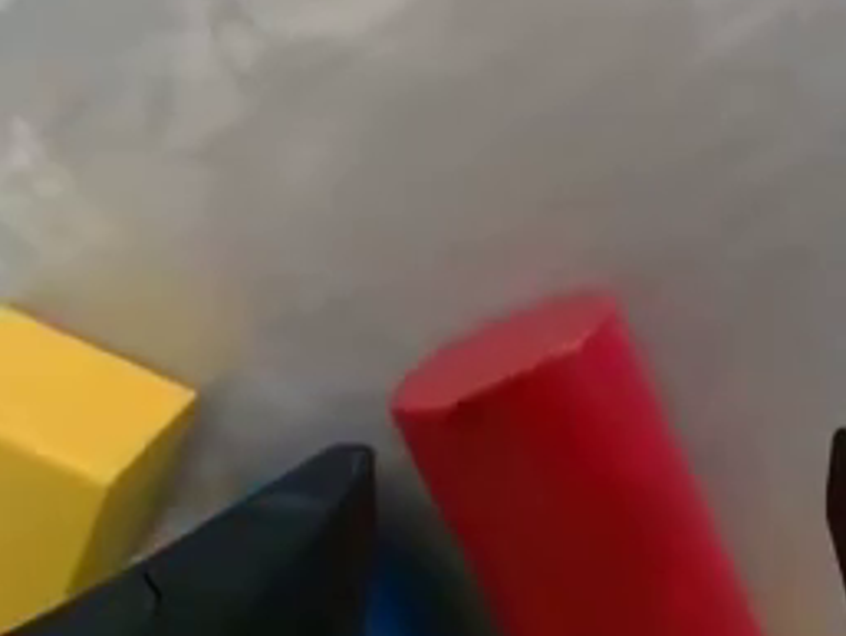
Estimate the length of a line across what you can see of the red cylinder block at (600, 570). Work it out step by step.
Real span ≈ 2.8 cm
Opposite edges: (495, 618), (708, 523)
Apparent span = √((708 − 495)² + (618 − 523)²) = 233 px
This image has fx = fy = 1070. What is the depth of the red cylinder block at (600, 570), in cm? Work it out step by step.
Distance from the camera = focal length × real span / apparent span = 1070 × 2.8 / 233 = 12.9 cm
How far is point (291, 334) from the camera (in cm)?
14.4
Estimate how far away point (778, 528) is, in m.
0.146
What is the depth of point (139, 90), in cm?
13.7
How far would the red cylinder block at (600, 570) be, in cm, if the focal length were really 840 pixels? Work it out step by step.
Distance from the camera = focal length × real span / apparent span = 840 × 2.8 / 233 = 10.1 cm
